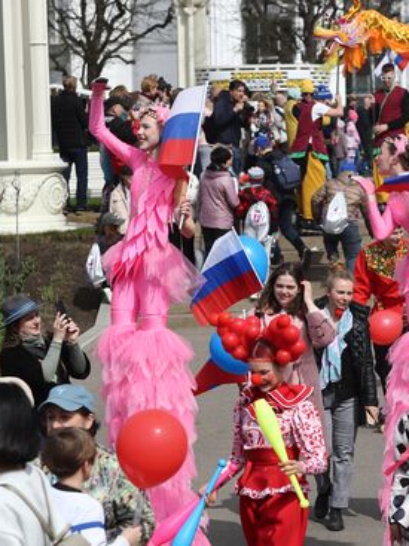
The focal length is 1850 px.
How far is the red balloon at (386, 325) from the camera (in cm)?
1066.4
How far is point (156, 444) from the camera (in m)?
7.027
